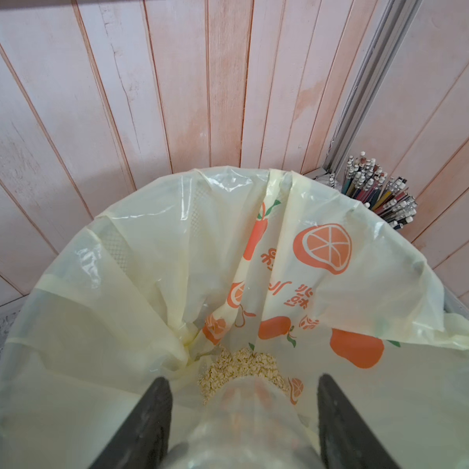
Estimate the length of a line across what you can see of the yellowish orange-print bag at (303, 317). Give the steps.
Actual size ≈ 25.3 cm
Edge pixels: (18, 317), (462, 317)
Size in pixels = 462 − 18 = 444 px
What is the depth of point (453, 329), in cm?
16.0
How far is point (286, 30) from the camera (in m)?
0.38
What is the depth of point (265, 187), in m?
0.22
